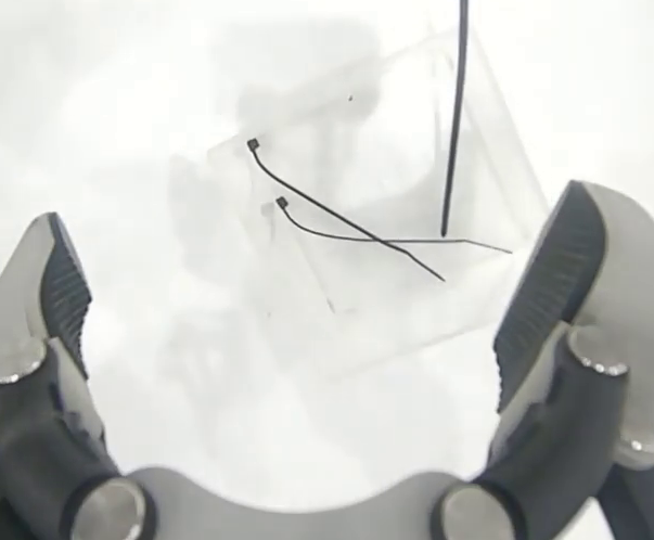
Question: Does the point at <274, 162> or the point at <360, 475> sit farther from the camera?
Options: the point at <274, 162> | the point at <360, 475>
Answer: the point at <360, 475>

Question: Is the point at <650, 118> farther from the camera than the point at <591, 438>, or is it the other way around?
Options: the point at <650, 118> | the point at <591, 438>
Answer: the point at <650, 118>

Question: From this vantage point, how far off is the point at <274, 429>?
Options: 9.4 inches | 17.1 inches
Answer: 9.4 inches

